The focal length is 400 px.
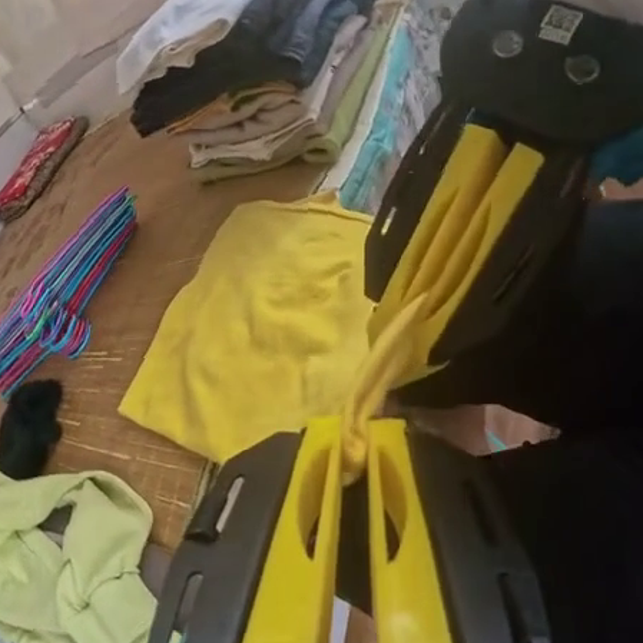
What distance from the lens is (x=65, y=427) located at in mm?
569

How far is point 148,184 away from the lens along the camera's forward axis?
0.958m

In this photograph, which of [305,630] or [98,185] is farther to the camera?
[98,185]

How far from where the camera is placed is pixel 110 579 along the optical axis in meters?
0.307

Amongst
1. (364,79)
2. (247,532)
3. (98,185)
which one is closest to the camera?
(247,532)

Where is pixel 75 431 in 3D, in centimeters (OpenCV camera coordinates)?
(-38.5, 15.0, 55.0)

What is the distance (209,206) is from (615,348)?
670 mm

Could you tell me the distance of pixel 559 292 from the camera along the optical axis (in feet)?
0.940

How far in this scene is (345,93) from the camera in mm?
695

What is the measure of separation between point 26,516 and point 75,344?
1.012ft

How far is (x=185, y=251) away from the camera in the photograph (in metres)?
0.670

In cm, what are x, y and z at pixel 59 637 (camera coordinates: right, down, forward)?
(-31.5, 33.1, 31.0)

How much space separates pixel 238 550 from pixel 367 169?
0.655m

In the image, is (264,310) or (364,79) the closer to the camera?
(264,310)

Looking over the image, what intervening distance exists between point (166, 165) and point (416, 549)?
1083 millimetres

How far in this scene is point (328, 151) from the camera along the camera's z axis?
629mm

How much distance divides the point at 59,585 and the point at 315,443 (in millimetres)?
397

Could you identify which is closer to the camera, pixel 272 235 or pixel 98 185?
pixel 272 235

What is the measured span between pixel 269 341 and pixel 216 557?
0.373 meters

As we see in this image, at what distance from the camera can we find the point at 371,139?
0.690 meters

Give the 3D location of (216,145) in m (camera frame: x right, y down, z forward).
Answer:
(-0.190, -0.324, 0.709)

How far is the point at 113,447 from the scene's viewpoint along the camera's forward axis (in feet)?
1.600

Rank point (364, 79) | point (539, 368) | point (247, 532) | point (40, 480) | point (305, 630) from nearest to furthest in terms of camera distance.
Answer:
point (305, 630) → point (247, 532) → point (539, 368) → point (40, 480) → point (364, 79)
